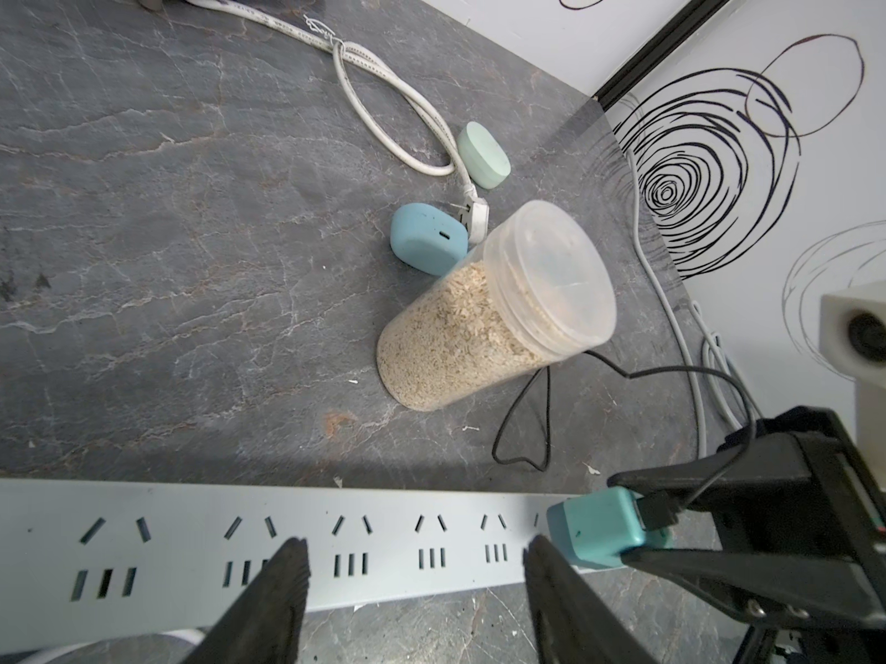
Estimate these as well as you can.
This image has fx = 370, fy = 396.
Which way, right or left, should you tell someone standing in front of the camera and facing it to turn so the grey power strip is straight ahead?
Right.
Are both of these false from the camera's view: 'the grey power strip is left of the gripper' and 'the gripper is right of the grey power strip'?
No.
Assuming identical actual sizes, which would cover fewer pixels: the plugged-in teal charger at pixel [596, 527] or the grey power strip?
The plugged-in teal charger.
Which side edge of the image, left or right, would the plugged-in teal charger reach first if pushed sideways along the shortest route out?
Right.
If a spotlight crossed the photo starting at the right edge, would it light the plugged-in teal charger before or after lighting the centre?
Before.
